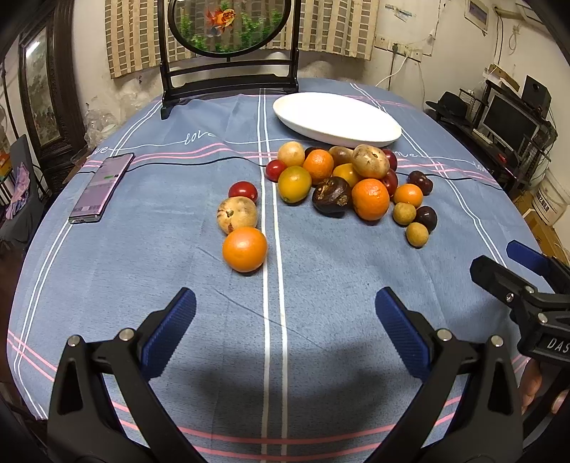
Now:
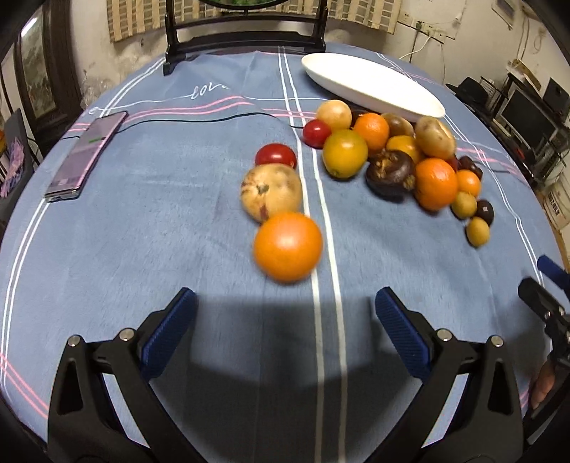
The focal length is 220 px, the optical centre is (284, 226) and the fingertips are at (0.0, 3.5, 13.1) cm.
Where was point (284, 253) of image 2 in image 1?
[239, 251]
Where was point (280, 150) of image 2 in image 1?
[245, 186]
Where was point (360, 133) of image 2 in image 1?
[307, 167]
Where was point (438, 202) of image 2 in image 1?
[372, 213]
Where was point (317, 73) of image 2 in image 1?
[284, 117]
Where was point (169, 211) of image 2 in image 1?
[171, 230]
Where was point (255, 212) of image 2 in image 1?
[225, 229]
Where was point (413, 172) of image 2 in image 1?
[346, 192]
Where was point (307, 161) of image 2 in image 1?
[269, 192]
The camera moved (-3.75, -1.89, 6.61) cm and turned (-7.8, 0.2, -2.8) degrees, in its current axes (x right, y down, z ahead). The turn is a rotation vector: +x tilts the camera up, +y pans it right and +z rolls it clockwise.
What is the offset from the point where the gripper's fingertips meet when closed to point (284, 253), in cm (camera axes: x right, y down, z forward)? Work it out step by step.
In image 1: (239, 251)
Lens distortion: small
With the camera's turn undone = (239, 251) rotated by (7.8, -0.2, 2.8) degrees = (238, 219)
Disparity in x = 238 - 284 = -46 px
Pixels from centre = 238 - 284 = -46 px
Depth = (focal length * move right - pixels from centre * move ahead) / disparity = (220 * (-3.75) - (-46) * 6.61) / (-46) = (-825 - (-304.06)) / (-46) = -520.94 / (-46) = 11.3 cm
Right of the camera = (x - centre x) * depth / focal length = (284 - 284) * 11.3 / 220 = 0.0 cm
Down from the camera = (y - centre y) * depth / focal length = (253 - 226) * 11.3 / 220 = 1.4 cm
Offset = (right, down, depth) - fingertips = (0.0, 1.4, 11.3) - (0.0, 3.5, 13.1) = (0.0, -2.1, -1.8) cm
Is that point where the fingertips would close? no
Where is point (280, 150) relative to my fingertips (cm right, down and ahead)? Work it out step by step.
In image 1: (245, 186)
Lens distortion: too large to triangulate
Estimated depth: about 15.6 cm
Right of the camera: about -0.3 cm
Down from the camera: about -5.6 cm
Offset = (right, down, depth) - fingertips = (-0.3, -5.6, 15.6) - (0.0, 3.5, 13.1) = (-0.3, -9.1, 2.5) cm
Is that point where the fingertips would close? no
